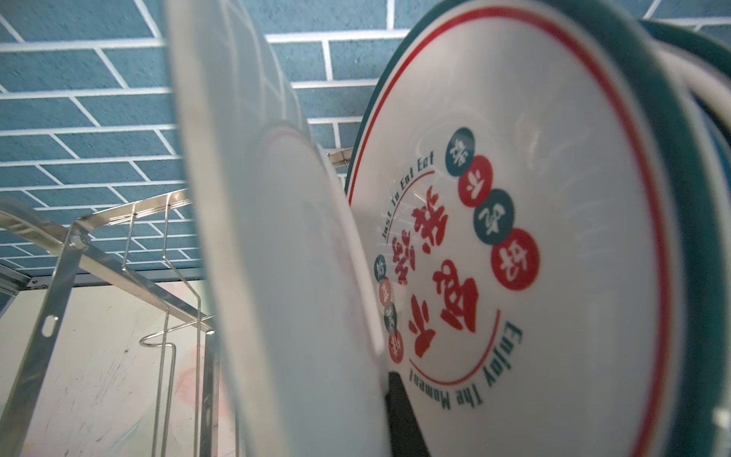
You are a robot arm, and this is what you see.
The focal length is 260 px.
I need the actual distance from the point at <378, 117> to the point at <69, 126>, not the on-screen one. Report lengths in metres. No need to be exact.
0.38 metres
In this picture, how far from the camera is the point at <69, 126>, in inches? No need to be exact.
12 inches
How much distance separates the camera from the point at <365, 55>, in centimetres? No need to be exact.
26 centimetres
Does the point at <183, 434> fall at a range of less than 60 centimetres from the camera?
Yes
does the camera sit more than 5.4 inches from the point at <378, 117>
Yes
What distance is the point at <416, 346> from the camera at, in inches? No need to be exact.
6 inches
